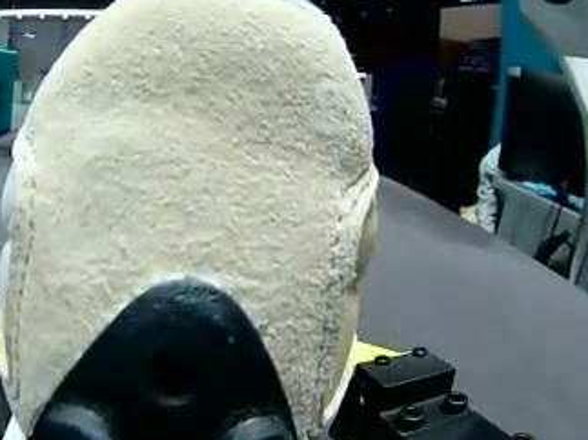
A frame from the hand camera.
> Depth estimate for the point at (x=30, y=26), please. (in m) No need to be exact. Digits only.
3.78
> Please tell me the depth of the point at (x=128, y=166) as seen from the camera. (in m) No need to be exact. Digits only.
0.04
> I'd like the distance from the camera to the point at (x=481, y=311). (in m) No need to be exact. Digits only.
0.23
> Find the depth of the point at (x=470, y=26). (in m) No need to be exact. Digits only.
3.87
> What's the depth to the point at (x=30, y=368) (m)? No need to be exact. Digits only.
0.04
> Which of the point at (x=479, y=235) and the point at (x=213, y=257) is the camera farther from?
point at (x=479, y=235)
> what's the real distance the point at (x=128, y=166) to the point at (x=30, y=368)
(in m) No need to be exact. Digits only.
0.03
